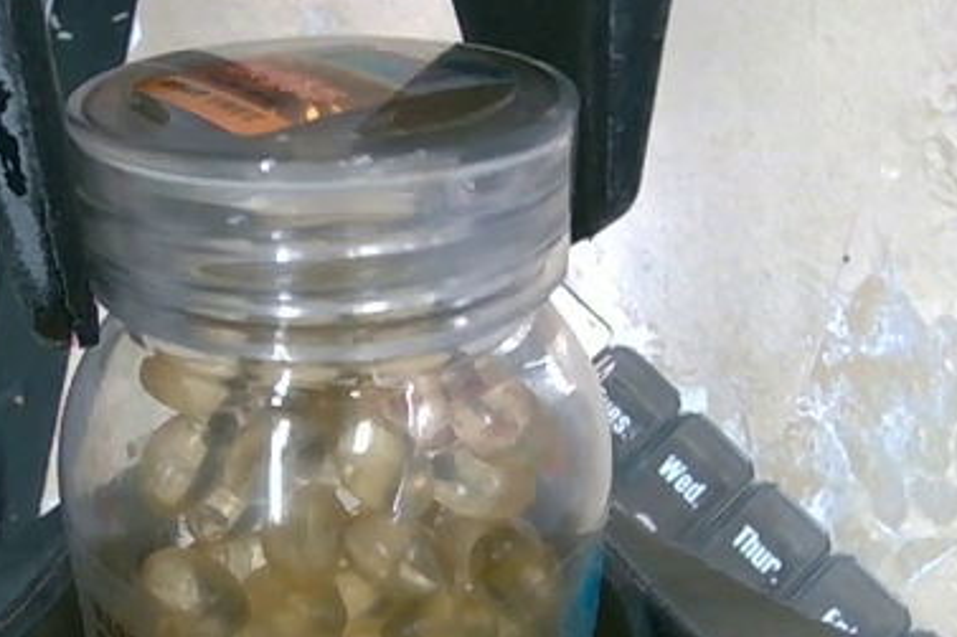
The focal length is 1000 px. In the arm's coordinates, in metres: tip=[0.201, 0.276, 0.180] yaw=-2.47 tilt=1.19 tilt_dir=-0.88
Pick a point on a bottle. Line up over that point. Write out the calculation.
Bottle: pixel (336, 468)
Where the gripper would land: (343, 470)
Offset right in the picture ≈ 0.004 m
Offset up in the picture ≈ -0.014 m
Picture right, in the arm's axes = (cos(yaw), sin(yaw)) = (cos(-2.47), sin(-2.47)) = (-0.783, -0.622)
Picture up, in the arm's axes = (-sin(yaw), cos(yaw)) = (0.622, -0.783)
Move = offset right × picture right + offset up × picture up = 0.004 × (-0.783, -0.622) + (-0.014) × (0.622, -0.783) = (-0.012, 0.008) m
New position = tip + move = (0.201, 0.276) + (-0.012, 0.008) = (0.189, 0.284) m
Length of the move = √((-0.012)² + 0.008²) = 0.014 m
Lined up to begin with (within 0.02 m)? 0.014 < 0.02, so yes
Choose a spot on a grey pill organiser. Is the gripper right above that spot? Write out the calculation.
Grey pill organiser: pixel (684, 480)
Where the gripper would land: (343, 470)
Offset right in the picture ≈ 0.090 m
Offset up in the picture ≈ 0.023 m
Picture right, in the arm's axes = (cos(yaw), sin(yaw)) = (cos(-2.47), sin(-2.47)) = (-0.783, -0.622)
Picture up, in the arm's axes = (-sin(yaw), cos(yaw)) = (0.622, -0.783)
Move = offset right × picture right + offset up × picture up = 0.090 × (-0.783, -0.622) + 0.023 × (0.622, -0.783) = (-0.056, -0.074) m
New position = tip + move = (0.201, 0.276) + (-0.056, -0.074) = (0.145, 0.202) m
Length of the move = √((-0.056)² + (-0.074)²) = 0.093 m
Lined up (within 0.02 m)? 0.093 ≥ 0.02, so no
